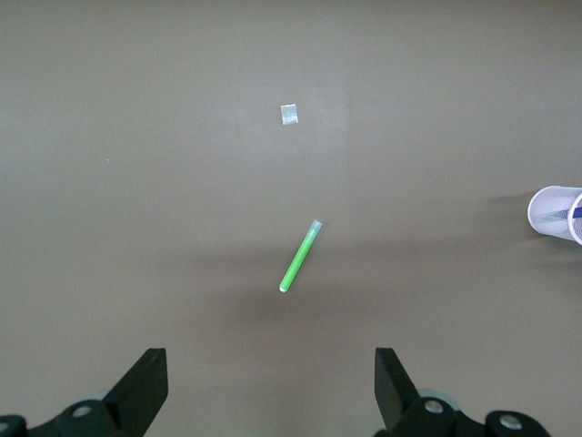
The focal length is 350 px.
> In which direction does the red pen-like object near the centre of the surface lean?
It is green, not red.
> What is the direct line distance between the spot at 366,273 and the small white scrap at 289,114, in mm?
289 mm.
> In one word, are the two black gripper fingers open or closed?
Open
> Estimate how far from the lens the small white scrap at 289,114 is. [mm]
556 mm.
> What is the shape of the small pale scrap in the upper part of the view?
The scrap is roughly square.
> I want to know how far the spot at 522,113 is from the camera. [mm]
554 mm.
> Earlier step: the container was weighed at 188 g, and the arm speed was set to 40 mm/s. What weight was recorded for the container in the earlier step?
The container was recorded as weighing 188 g.
> How far off is the spot at 58,254 from whoever took this picture, in mm?
590 mm.
